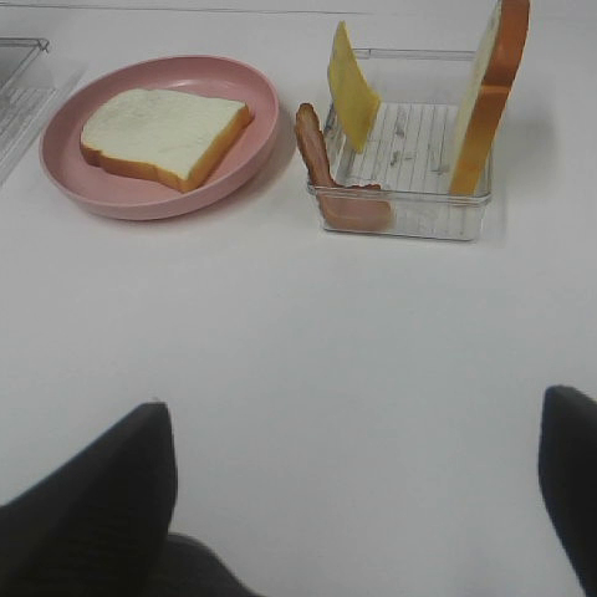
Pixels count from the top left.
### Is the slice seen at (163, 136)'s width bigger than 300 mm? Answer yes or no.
no

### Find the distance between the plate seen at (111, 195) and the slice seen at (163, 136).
67 mm

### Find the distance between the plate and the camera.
516 mm

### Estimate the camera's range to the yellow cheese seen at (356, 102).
541 mm

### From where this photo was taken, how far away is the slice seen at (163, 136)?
531 mm

